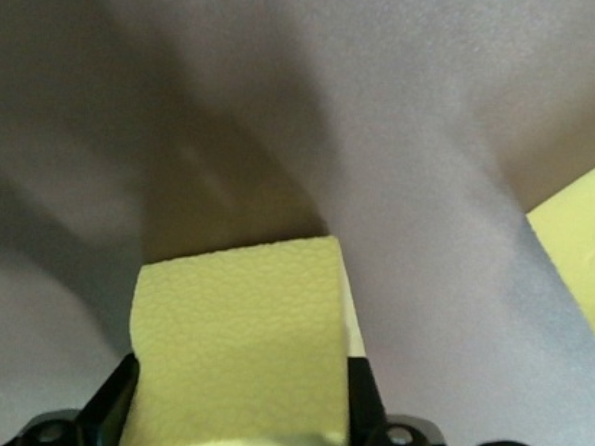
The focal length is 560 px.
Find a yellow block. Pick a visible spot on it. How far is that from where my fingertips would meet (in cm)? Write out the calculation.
Where the fingertips would meet: at (245, 401), depth ≈ 16.4 cm
Yellow block: at (245, 333), depth ≈ 13.5 cm
Forward = object depth - fingertip depth = 13.5 - 16.4 = -2.9 cm
Right of the fingertips ≈ 0.2 cm
Down from the fingertips ≈ -2.7 cm
Distance = √(forward² + right² + down²) = √((-2.9)² + 0.2² + (-2.7)²) = 4.0 cm
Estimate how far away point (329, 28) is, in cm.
12.6
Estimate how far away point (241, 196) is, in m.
0.154
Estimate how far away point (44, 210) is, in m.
0.153
